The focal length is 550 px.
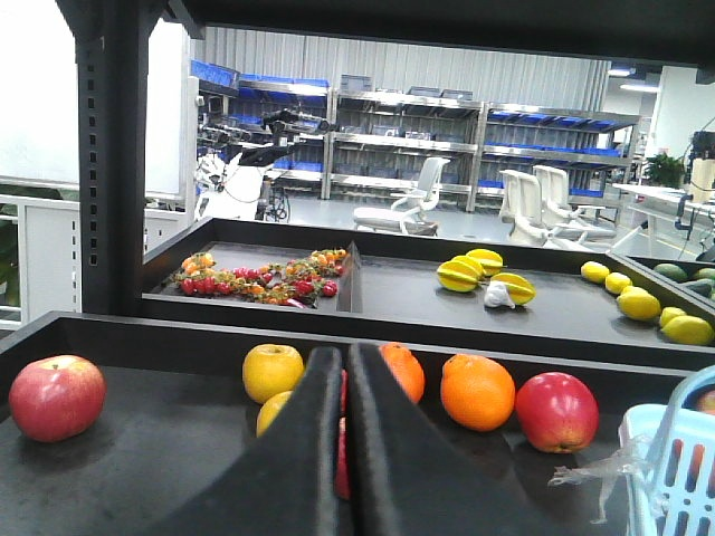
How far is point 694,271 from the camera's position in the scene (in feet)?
4.904

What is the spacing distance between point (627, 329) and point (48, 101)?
1471 millimetres

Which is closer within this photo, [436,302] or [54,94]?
[436,302]

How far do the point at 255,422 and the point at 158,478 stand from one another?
14.4 cm

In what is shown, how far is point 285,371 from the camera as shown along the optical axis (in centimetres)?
70.1

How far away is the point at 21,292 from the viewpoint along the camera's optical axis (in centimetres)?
148.7

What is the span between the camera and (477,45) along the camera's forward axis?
3.419 ft

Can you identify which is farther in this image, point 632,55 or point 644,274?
point 644,274

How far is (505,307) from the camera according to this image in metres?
1.210

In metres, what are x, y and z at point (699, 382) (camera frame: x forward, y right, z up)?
(0.352, 0.225, -0.088)

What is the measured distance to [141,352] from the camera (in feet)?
2.559

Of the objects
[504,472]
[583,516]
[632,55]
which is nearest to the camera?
[583,516]

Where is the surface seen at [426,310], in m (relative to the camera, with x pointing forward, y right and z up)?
(1.141, 0.169, -0.139)

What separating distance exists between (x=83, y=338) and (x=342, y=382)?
0.772 m

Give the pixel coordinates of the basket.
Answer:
(670, 447)

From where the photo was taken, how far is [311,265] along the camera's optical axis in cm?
132.6

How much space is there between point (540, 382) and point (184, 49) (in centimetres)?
114.5

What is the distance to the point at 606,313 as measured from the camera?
123.0cm
